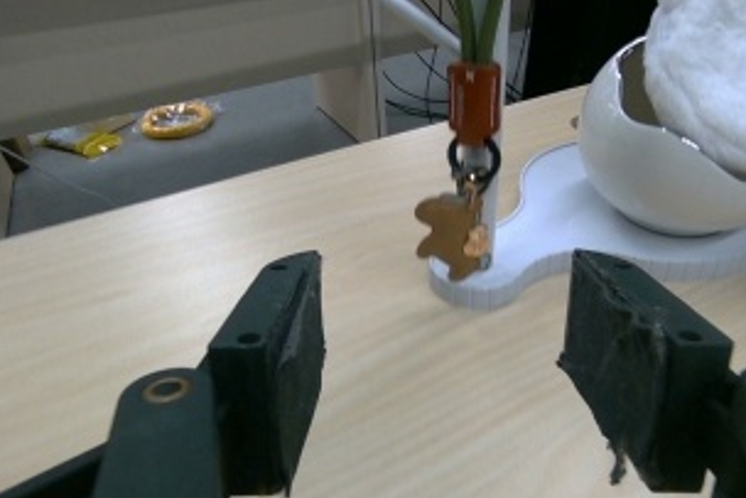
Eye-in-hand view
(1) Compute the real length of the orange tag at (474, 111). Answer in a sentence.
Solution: Along its longest axis, the orange tag at (474, 111) measures 4 centimetres.
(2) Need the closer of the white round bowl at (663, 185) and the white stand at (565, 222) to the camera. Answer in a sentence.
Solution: The white round bowl at (663, 185) and the white stand at (565, 222) differ in depth, and the closer of them is the white round bowl.
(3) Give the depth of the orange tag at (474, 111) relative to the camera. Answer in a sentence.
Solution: Seen from the camera, the orange tag at (474, 111) lies at a depth of 25 centimetres.
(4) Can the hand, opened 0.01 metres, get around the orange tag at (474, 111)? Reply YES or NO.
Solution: NO.
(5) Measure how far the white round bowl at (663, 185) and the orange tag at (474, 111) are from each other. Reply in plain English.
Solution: Straight-line distance, the white round bowl at (663, 185) to the orange tag at (474, 111): 12 centimetres.
